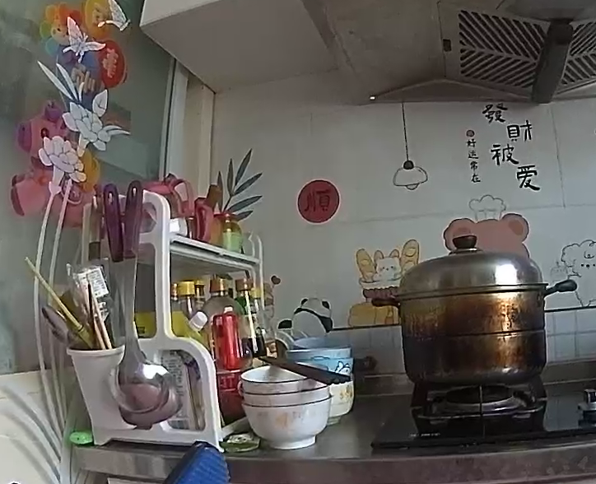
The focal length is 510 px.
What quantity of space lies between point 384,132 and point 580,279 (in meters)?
0.582

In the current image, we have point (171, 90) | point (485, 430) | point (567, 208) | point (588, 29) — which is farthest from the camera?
point (171, 90)

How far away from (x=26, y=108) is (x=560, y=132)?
1.123m

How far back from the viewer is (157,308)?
2.364 ft

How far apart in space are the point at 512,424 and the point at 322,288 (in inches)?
24.82

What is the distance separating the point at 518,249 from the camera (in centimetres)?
105.6

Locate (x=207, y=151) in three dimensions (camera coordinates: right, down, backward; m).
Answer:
(-0.250, -0.240, -1.329)

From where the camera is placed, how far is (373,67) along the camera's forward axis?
1.070 m

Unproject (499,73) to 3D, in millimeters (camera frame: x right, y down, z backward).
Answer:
(428, -389, -1023)

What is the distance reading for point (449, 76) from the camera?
3.661ft

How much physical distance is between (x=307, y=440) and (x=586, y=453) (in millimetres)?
378

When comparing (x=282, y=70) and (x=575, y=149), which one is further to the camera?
(x=282, y=70)

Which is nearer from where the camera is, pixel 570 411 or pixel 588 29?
pixel 570 411

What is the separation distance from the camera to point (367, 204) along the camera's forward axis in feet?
3.889

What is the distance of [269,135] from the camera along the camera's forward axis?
4.260ft

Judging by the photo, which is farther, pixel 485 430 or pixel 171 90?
pixel 171 90

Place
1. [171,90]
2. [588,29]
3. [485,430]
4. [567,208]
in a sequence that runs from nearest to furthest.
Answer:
[485,430] < [588,29] < [567,208] < [171,90]

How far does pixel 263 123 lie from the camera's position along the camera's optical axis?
131.0 cm

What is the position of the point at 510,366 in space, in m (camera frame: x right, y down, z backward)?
(0.324, 0.192, -0.709)

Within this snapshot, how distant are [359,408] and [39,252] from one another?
2.122 ft

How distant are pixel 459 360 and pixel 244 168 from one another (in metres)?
0.791

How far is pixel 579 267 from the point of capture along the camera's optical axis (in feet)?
3.290

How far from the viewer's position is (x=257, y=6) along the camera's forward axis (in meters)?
0.972
